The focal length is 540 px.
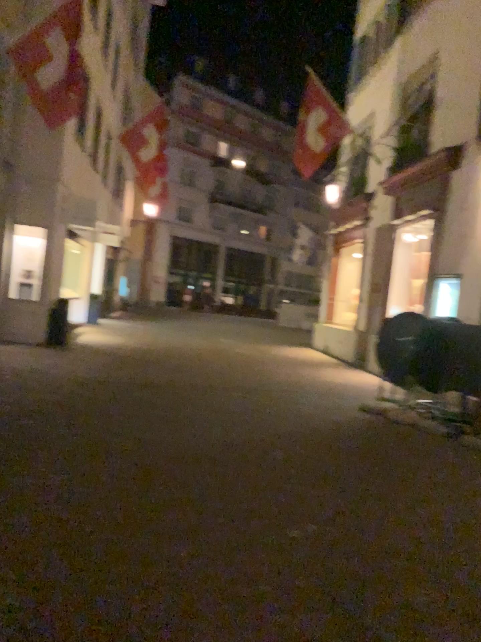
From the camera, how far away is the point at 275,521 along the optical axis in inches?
136

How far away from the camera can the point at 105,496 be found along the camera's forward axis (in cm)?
370

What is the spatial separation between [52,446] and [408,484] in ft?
9.72

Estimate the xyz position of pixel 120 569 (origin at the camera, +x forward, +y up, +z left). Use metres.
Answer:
(2.82, -1.34, 0.62)

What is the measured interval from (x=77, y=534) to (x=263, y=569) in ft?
3.66

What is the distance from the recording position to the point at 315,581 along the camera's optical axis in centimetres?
281

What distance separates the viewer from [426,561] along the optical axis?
3.06 metres

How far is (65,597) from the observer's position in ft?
8.41

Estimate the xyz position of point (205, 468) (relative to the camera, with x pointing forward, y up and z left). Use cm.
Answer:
(429, -123, 27)

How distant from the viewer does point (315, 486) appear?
4.04 metres

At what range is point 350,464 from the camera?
14.9 feet

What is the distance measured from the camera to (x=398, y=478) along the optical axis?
169 inches

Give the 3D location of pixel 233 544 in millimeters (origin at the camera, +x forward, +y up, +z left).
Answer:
(3145, -1343, 38)

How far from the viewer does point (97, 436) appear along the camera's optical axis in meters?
4.95

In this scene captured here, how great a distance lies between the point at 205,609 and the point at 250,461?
1.99 metres
